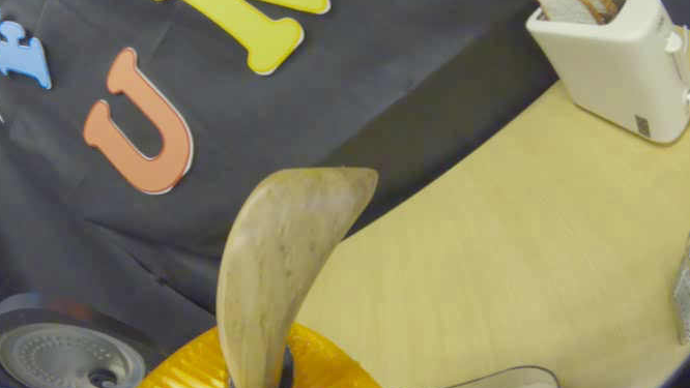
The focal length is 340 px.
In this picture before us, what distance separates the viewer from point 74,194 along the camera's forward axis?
29.67 inches

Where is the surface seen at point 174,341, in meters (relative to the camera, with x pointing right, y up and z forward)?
(-0.530, -0.567, 0.926)

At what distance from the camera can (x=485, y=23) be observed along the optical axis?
43.8 cm

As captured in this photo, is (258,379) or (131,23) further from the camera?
(131,23)

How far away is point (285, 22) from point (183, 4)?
0.185 metres

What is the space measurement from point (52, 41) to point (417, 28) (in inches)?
30.64

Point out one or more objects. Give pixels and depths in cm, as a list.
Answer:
- spoon (278, 276): 8.6 cm

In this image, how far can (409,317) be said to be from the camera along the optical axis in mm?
430

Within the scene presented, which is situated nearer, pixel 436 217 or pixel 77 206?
pixel 436 217

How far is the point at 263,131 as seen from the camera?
0.593 metres

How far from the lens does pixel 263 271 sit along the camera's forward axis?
8.5 cm

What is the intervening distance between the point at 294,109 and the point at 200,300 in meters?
0.804

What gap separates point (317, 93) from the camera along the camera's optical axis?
1.772ft

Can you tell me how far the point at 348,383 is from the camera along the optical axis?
9.2 centimetres

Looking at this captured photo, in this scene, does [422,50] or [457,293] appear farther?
[422,50]

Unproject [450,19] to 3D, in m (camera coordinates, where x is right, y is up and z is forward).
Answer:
(0.178, 0.291, 0.440)

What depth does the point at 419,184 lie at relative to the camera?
64.2 centimetres

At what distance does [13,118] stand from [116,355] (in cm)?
91.7
